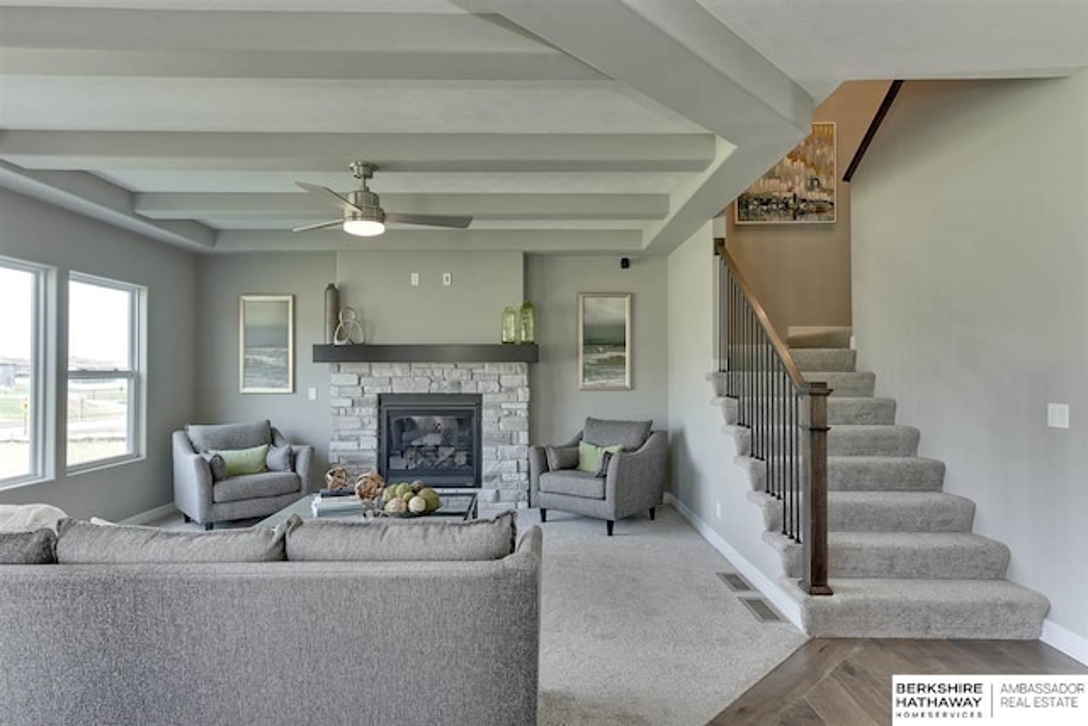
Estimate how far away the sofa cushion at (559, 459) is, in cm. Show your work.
Endpoints: (545, 456), (578, 456)
Physical span ≈ 30.1 cm
Span in the image = 578 - 545 = 33 px
Focal length ≈ 580 px
Depth = focal length * physical span / span in the image = 580 * 30.1 / 33 = 529.0 cm
